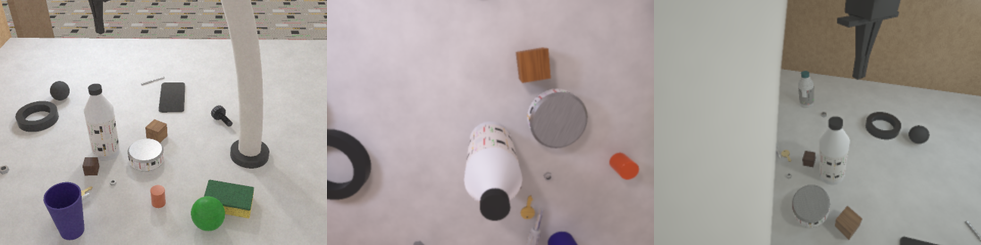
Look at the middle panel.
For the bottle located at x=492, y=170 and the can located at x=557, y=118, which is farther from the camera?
My answer is the can.
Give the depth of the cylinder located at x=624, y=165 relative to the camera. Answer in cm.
Around 42.2 centimetres.
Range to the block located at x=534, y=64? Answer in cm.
I'd say 37.8 centimetres.
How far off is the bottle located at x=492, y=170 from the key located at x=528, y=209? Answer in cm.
Close to 22.1 centimetres.
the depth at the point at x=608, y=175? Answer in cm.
It's 47.0 centimetres away.
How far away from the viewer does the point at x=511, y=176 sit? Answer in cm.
That's 30.1 centimetres.
